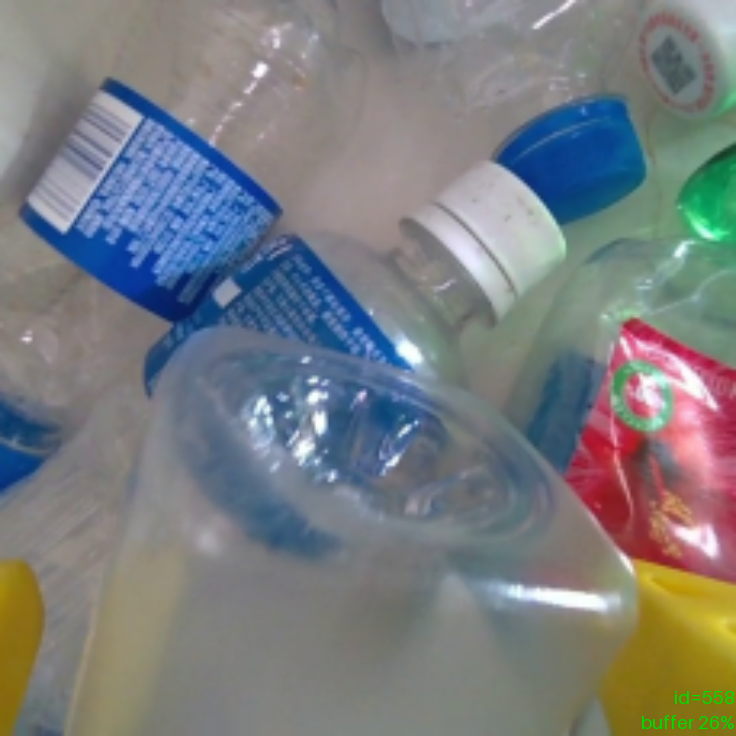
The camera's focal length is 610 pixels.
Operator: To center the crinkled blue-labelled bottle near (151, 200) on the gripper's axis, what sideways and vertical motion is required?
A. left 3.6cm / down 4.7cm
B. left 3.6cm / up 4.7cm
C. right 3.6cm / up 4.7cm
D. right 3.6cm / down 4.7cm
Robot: B
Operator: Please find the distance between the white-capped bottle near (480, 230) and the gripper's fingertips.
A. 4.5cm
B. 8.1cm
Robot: B
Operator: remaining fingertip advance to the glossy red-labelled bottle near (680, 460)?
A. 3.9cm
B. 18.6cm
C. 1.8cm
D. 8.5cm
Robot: C
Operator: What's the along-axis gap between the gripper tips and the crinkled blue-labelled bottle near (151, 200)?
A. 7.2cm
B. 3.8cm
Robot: A
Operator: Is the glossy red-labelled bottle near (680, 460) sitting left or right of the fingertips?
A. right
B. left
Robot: A
